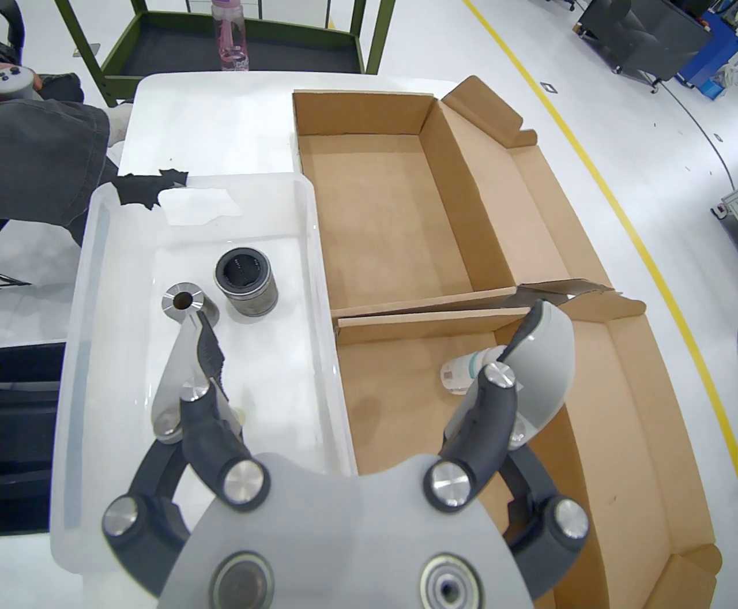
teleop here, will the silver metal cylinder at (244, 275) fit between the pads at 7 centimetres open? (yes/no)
Yes.
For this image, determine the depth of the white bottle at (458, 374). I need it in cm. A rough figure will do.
28 centimetres.
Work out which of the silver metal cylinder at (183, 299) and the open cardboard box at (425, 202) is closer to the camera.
The silver metal cylinder.
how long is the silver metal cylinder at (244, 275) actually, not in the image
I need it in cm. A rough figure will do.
7 centimetres.
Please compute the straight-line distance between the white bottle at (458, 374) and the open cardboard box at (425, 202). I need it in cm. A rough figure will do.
26 centimetres.
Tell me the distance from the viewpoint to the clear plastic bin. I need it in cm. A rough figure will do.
30 centimetres.
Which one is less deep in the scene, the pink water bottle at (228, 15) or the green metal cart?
The pink water bottle.
